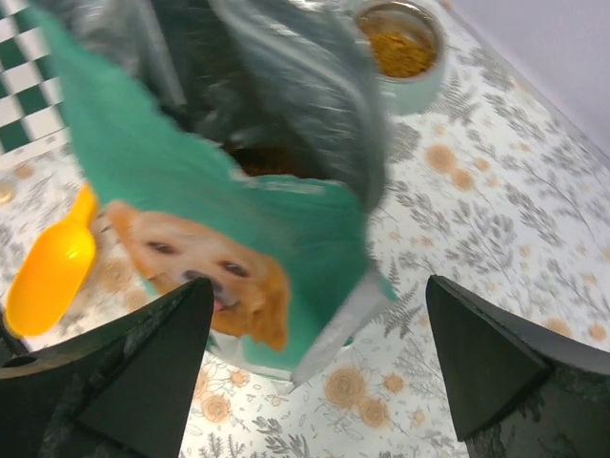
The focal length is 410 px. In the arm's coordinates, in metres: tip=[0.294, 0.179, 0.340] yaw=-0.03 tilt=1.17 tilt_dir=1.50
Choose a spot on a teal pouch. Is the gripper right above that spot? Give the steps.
Teal pouch: at (262, 234)
Spot straight below the gripper: (315, 291)
Error right in the image: about -0.021 m
Error up in the image: about 0.018 m
Image right, in the arm's axes = (cos(yaw), sin(yaw)) = (cos(-0.03), sin(-0.03)) = (1.000, -0.030)
Image up, in the arm's axes = (-sin(yaw), cos(yaw)) = (0.030, 1.000)
Move = error right * image right + error up * image up = -0.021 * (1.000, -0.030) + 0.018 * (0.030, 1.000) = (-0.020, 0.019) m
Target = tip + move = (0.294, 0.179) + (-0.020, 0.019) = (0.274, 0.198) m
Distance to move = sqrt((-0.020)^2 + 0.019^2) = 0.028 m
Lined up (within 0.02 m)? 0.028 >= 0.02, so no
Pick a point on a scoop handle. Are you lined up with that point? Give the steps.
Scoop handle: at (83, 210)
Spot straight below the gripper: (315, 291)
Error right in the image: about -0.237 m
Error up in the image: about 0.130 m
Image right, in the arm's axes = (cos(yaw), sin(yaw)) = (cos(-0.03), sin(-0.03)) = (1.000, -0.030)
Image up, in the arm's axes = (-sin(yaw), cos(yaw)) = (0.030, 1.000)
Move = error right * image right + error up * image up = -0.237 * (1.000, -0.030) + 0.130 * (0.030, 1.000) = (-0.233, 0.137) m
Target = tip + move = (0.294, 0.179) + (-0.233, 0.137) = (0.061, 0.316) m
Distance to move = sqrt((-0.233)^2 + 0.137^2) = 0.270 m
Lined up (within 0.02 m)? 0.270 >= 0.02, so no
